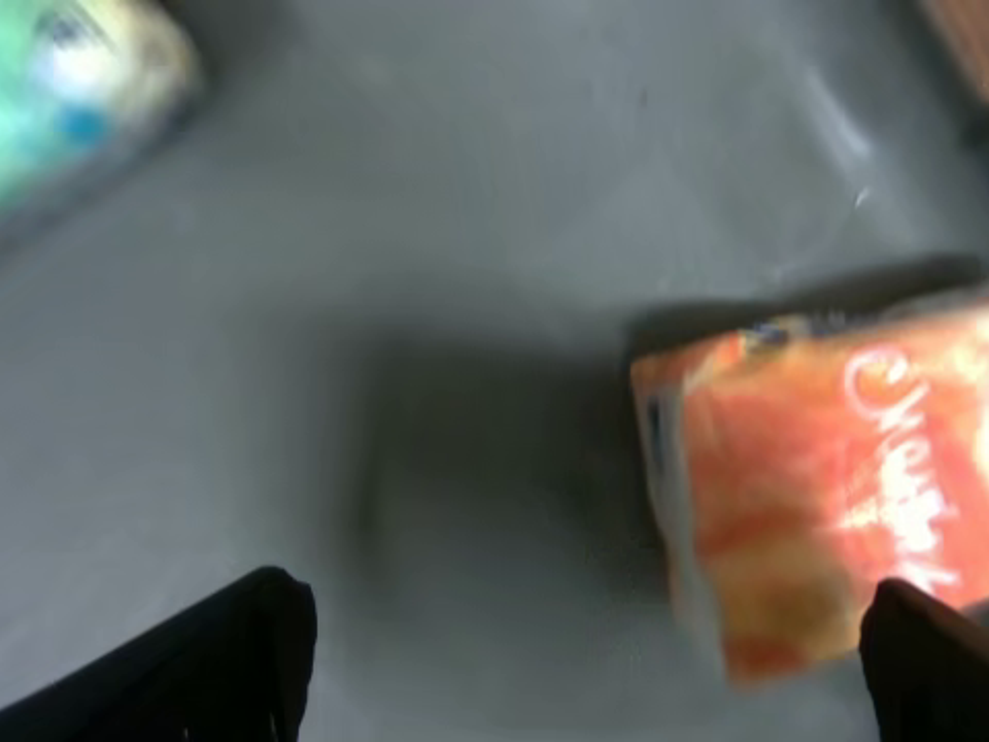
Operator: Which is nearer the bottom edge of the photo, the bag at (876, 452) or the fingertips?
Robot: The fingertips are nearer the bottom of the photo than the bag at (876, 452).
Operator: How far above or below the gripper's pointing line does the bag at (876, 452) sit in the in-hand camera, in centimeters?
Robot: Just 1.6 centimetres up.
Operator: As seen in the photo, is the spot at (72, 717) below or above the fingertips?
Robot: The spot at (72, 717) appears below the fingertips in the photo.
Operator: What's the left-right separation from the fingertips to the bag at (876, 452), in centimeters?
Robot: It comes to 4.6 centimetres right.
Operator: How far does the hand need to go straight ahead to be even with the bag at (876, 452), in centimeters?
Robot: 1.6 centimetres in the pointing direction.
